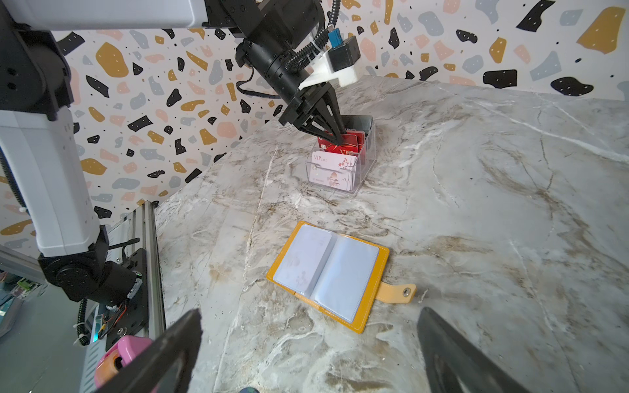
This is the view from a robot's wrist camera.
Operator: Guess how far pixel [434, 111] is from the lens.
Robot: 44.0 centimeters
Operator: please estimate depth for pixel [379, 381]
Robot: 21.8 centimeters
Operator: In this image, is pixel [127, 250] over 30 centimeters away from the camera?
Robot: yep
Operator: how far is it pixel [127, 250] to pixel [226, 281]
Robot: 34.0 centimeters
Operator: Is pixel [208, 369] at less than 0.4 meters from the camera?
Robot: yep
